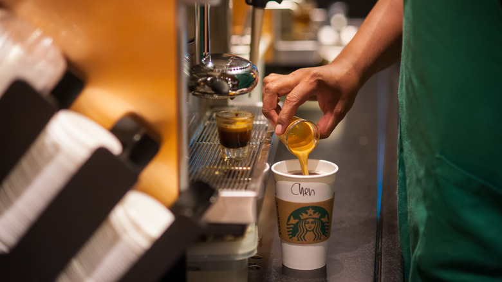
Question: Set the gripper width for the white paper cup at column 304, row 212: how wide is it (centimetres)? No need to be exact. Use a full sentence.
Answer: For the white paper cup at column 304, row 212, the width is 7 cm.

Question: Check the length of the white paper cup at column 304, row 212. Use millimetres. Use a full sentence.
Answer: The object referred to as the white paper cup at column 304, row 212 is roughly 144 mm long.

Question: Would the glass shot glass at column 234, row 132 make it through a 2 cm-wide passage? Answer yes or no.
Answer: No.

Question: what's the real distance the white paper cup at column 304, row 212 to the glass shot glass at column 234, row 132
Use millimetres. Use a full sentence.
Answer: As the crow flies, the white paper cup at column 304, row 212 to the glass shot glass at column 234, row 132 is 163 mm.

